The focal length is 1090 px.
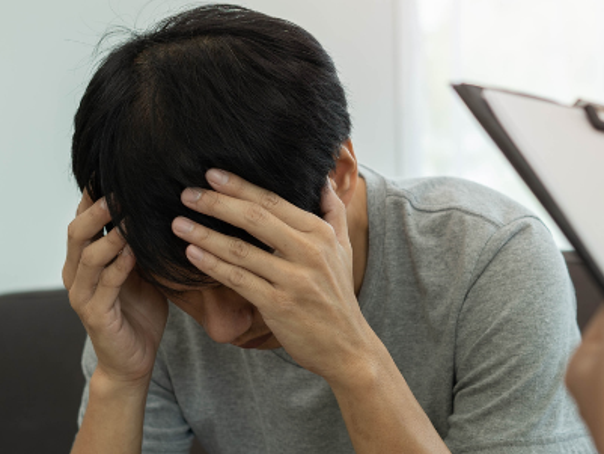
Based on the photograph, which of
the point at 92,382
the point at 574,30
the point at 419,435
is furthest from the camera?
the point at 574,30

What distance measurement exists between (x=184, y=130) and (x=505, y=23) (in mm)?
1809

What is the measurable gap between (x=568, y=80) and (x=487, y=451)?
1694 mm

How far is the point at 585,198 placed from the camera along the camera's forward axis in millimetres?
465

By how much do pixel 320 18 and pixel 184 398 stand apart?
170 centimetres

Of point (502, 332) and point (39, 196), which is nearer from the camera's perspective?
point (502, 332)

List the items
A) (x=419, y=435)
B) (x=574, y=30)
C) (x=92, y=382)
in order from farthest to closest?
(x=574, y=30)
(x=92, y=382)
(x=419, y=435)

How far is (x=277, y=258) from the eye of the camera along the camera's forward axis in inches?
33.5

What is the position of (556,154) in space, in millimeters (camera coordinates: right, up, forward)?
(118, 34, 498)

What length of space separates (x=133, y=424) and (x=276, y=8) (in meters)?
1.82

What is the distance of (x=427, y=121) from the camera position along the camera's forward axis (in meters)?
2.64

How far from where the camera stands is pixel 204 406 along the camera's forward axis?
112 cm

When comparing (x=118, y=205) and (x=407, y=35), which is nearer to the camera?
(x=118, y=205)

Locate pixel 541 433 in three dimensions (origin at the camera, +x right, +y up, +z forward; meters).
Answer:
(0.20, -0.17, 0.88)

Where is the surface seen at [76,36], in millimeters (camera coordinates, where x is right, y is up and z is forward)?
(-516, 434, 2574)

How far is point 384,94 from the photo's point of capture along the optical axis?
2656 millimetres

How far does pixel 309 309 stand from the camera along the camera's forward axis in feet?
2.78

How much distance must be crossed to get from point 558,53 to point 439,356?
161 cm

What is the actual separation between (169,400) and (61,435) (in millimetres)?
554

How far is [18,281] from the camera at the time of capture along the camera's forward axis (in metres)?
2.52

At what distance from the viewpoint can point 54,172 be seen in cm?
255

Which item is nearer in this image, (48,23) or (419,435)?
(419,435)

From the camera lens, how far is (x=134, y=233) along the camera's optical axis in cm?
89
